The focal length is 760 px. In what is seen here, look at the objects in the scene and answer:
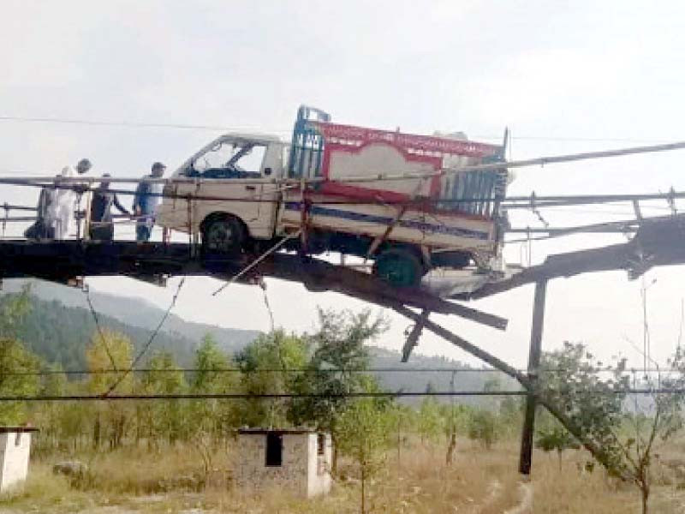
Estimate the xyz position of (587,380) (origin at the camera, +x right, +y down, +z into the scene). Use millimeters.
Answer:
(4638, 2339, 14336)

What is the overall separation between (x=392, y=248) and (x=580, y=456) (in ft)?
112

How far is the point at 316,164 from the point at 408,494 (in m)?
19.5

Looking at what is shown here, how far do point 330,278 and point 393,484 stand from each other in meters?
21.0

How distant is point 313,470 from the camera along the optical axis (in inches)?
1085

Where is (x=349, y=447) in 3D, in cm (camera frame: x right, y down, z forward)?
(21, 541, 2155)

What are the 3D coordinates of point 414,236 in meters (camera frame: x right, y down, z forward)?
(0.79, -0.22, 8.23)

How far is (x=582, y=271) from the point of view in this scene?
7316mm

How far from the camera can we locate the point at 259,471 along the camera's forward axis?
1085 inches

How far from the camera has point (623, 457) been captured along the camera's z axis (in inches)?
688

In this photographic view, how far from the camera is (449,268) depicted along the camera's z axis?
29.9 feet

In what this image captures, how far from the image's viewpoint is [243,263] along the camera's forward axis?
8086mm

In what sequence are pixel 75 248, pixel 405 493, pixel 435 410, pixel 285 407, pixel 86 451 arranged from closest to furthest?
1. pixel 75 248
2. pixel 405 493
3. pixel 285 407
4. pixel 86 451
5. pixel 435 410

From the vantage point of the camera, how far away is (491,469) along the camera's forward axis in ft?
116

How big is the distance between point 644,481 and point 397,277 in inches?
333

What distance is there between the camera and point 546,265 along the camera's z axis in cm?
745

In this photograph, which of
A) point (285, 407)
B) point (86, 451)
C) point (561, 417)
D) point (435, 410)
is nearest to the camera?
point (561, 417)

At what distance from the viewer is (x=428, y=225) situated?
27.0 ft

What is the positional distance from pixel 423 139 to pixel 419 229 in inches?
41.0

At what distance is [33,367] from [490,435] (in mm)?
30421

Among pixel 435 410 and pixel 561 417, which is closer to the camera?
pixel 561 417

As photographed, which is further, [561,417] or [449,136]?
[449,136]

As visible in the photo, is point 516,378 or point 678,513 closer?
point 516,378
